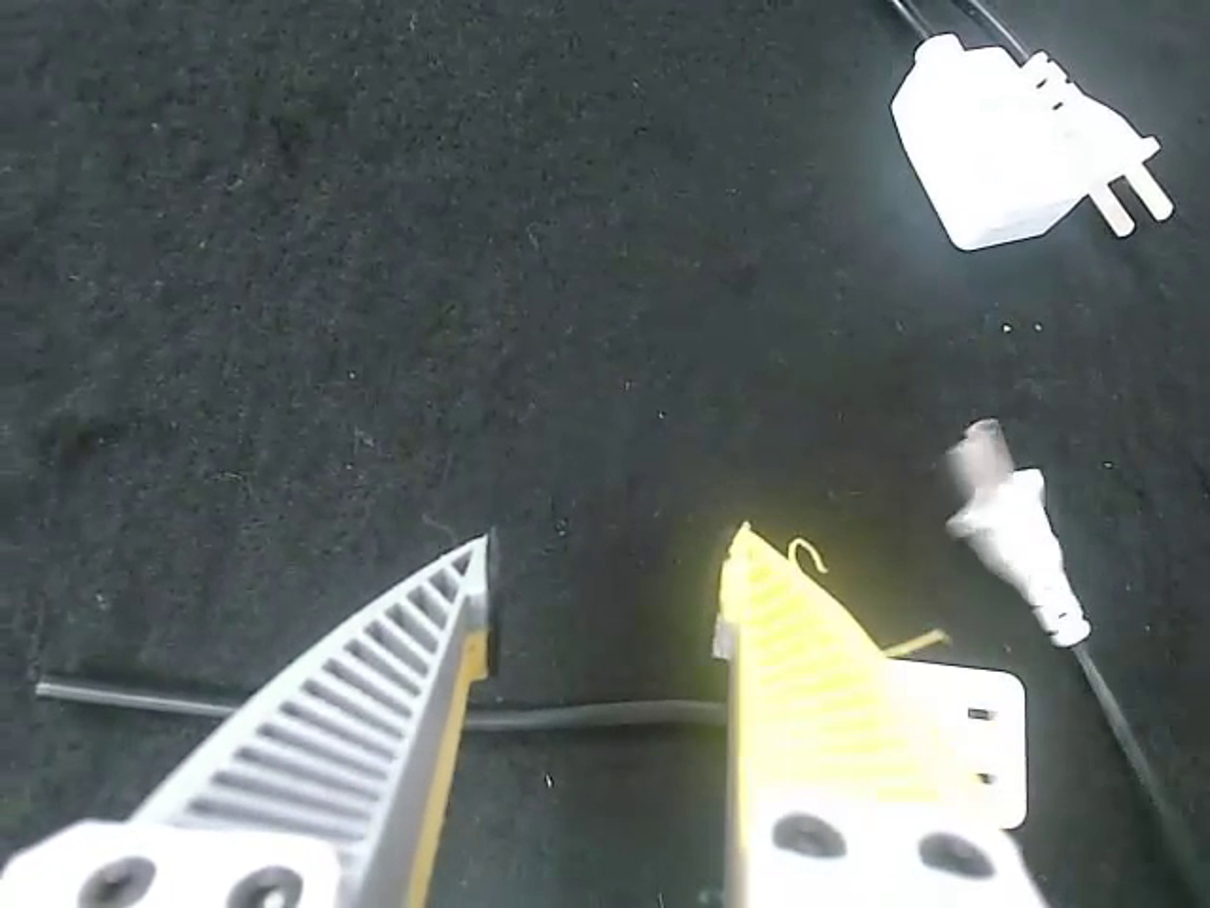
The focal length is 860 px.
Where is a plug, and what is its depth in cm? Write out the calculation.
Position in the image: (1014, 528)
Opposite edges: (950, 449), (1083, 607)
Size in pixels = √((1083 - 950)² + (607 - 449)²) = 207 px
Actual size ≈ 4.6 cm
Distance from the camera = focal length × actual size / size in pixels = 860 × 4.6 / 207 = 19.1 cm
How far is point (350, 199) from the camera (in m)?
0.202
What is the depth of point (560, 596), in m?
0.181
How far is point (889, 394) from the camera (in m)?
0.208
